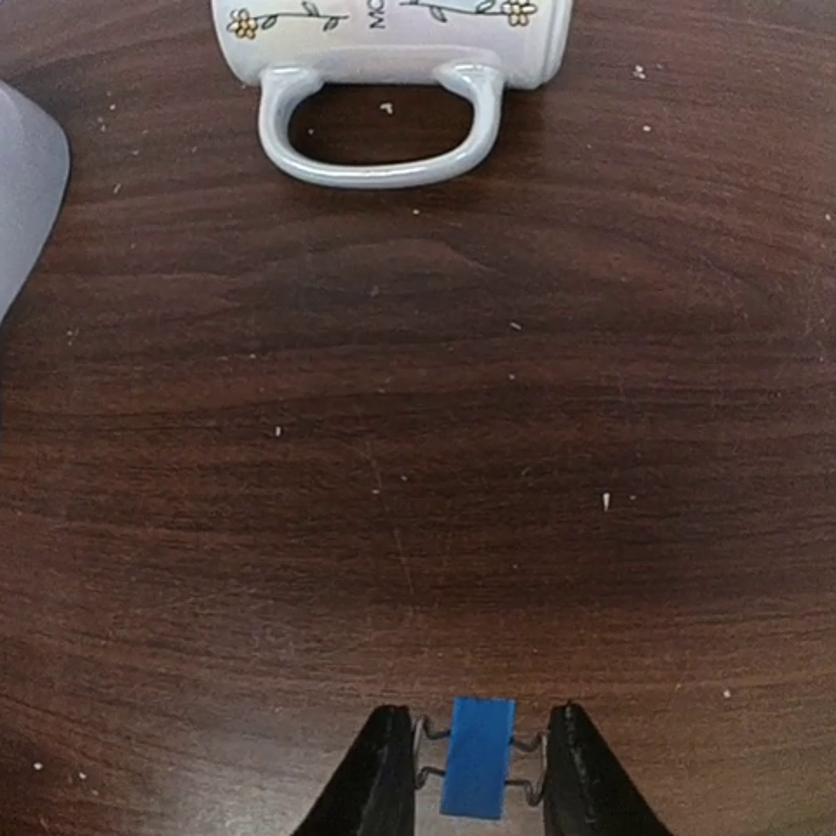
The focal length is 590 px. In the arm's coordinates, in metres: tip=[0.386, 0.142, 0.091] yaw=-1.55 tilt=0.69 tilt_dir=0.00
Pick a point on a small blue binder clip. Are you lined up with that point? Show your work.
Small blue binder clip: at (479, 749)
Where the gripper would land if it went straight down: (478, 707)
Gap right in the picture ≈ 0.000 m
Gap up in the picture ≈ -0.009 m
Picture right, in the arm's axes = (cos(yaw), sin(yaw)) = (cos(-1.55), sin(-1.55)) = (0.021, -1.000)
Picture up, in the arm's axes = (-sin(yaw), cos(yaw)) = (1.000, 0.021)
Move = gap right · picture right + gap up · picture up = 0.000 · (0.021, -1.000) + (-0.009) · (1.000, 0.021) = (-0.009, 0.000) m
Goal = tip + move = (0.386, 0.142) + (-0.009, 0.000) = (0.377, 0.142) m
Length of the move = √((-0.009)² + 0.000²) = 0.009 m
Lined up (within 0.02 m)? 0.009 < 0.02, so yes
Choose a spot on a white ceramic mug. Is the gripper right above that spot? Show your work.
White ceramic mug: at (394, 37)
Where the gripper would land if it went straight down: (478, 707)
Gap right in the picture ≈ -0.022 m
Gap up in the picture ≈ 0.191 m
Picture right, in the arm's axes = (cos(yaw), sin(yaw)) = (cos(-1.55), sin(-1.55)) = (0.021, -1.000)
Picture up, in the arm's axes = (-sin(yaw), cos(yaw)) = (1.000, 0.021)
Move = gap right · picture right + gap up · picture up = -0.022 · (0.021, -1.000) + 0.191 · (1.000, 0.021) = (0.191, 0.026) m
Goal = tip + move = (0.386, 0.142) + (0.191, 0.026) = (0.577, 0.168) m
Length of the move = √(0.191² + 0.026²) = 0.193 m
Lined up (within 0.02 m)? 0.193 ≥ 0.02, so no
